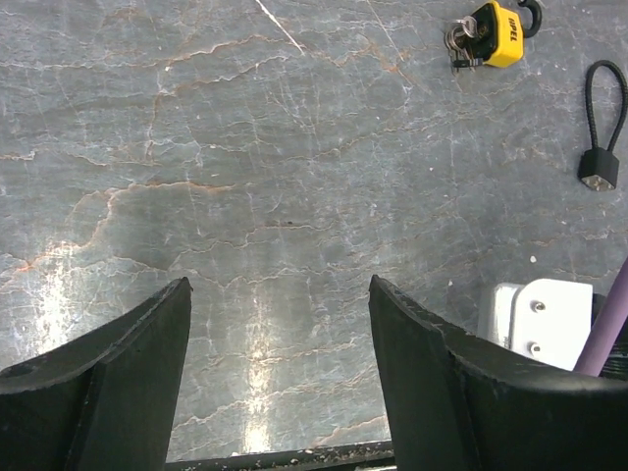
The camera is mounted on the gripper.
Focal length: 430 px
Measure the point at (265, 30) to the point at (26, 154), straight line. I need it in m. 0.181 meters
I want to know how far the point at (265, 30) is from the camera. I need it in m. 0.306 meters
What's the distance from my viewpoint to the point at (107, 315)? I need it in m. 0.254 meters
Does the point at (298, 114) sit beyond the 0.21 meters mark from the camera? yes
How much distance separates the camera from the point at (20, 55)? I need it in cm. 24.2 centimeters
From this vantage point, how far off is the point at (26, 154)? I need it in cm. 24.0 centimeters
